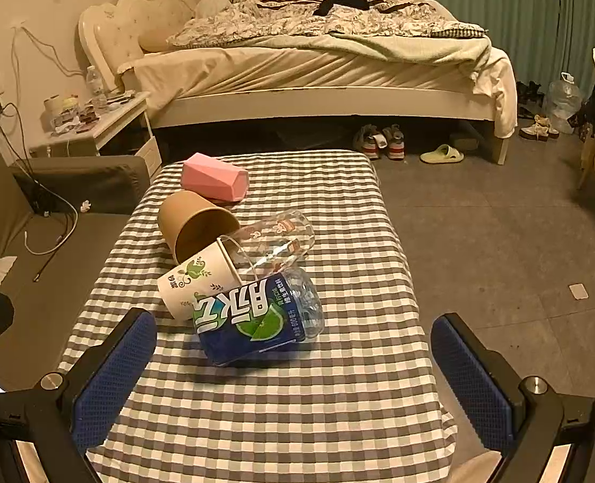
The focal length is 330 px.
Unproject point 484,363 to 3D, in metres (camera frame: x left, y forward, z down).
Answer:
(-0.052, 0.077, 0.035)

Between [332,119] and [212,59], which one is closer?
[212,59]

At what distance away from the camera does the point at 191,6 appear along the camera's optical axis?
2.096 m

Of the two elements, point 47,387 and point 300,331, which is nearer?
point 47,387

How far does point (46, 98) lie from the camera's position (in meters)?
1.036

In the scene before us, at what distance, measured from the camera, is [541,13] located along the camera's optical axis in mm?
1967

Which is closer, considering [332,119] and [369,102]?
[369,102]

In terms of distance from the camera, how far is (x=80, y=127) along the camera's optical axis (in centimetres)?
100.7

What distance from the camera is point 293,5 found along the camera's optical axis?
1735mm

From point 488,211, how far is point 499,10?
2420 mm

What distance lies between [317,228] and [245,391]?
23.8 centimetres

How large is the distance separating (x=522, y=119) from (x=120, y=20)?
2798 millimetres

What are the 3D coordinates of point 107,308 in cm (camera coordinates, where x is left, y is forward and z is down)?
(23.2, 35.3, 8.6)

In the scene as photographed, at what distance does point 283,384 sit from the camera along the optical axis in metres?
0.286

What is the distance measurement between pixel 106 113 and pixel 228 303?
3.965ft

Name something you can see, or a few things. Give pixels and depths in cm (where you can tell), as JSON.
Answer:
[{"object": "clear plastic cup", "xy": [272, 241]}, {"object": "blue-labelled clear cup", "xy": [257, 317]}, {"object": "brown paper cup", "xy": [195, 223]}, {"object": "checkered table", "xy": [295, 435], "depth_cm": 24.8}, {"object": "white printed paper cup", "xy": [193, 281], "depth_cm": 31.3}, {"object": "pink box", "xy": [215, 177], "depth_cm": 47.2}]

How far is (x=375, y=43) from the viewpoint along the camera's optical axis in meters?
1.203

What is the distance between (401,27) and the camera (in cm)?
122.1
